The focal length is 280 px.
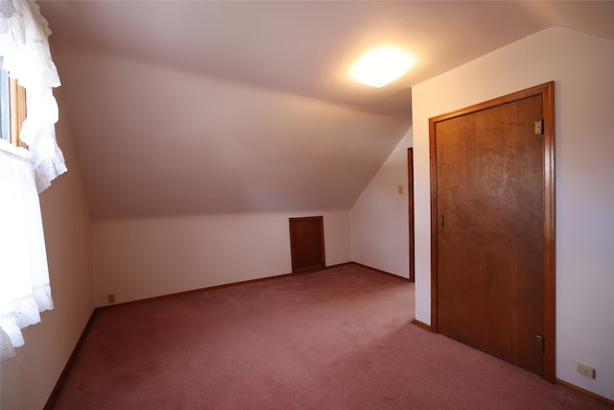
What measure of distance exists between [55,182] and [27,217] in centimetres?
99

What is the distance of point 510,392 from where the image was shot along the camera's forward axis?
1.72 metres

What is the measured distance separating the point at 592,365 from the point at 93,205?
172 inches

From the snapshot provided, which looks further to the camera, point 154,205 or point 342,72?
point 154,205

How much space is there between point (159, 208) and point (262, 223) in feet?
4.64

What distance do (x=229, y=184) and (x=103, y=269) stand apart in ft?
5.74

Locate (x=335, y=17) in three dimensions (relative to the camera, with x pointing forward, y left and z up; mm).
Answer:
(1556, -157, 1039)

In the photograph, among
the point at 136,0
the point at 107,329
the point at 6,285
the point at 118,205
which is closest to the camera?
the point at 6,285

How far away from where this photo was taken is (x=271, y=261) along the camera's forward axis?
433 centimetres

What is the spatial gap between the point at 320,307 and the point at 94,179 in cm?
273

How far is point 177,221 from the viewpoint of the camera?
3672 millimetres

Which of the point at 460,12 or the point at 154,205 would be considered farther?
the point at 154,205

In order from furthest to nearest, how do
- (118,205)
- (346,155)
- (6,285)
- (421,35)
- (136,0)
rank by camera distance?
(346,155), (118,205), (421,35), (136,0), (6,285)

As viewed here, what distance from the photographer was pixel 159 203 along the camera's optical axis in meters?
3.39

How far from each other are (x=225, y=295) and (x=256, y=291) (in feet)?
1.31

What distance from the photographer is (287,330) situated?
2.61m

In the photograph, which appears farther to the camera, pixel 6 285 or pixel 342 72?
pixel 342 72

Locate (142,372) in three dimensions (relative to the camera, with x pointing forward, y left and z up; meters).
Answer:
(2.03, 1.19, -1.21)

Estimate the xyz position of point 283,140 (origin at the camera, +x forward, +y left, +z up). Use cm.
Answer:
(320, 27, 73)

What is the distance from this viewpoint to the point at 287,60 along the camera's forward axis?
2000mm

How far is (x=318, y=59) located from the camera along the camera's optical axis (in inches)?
78.8

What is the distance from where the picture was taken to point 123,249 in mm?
3379

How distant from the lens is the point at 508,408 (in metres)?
1.59
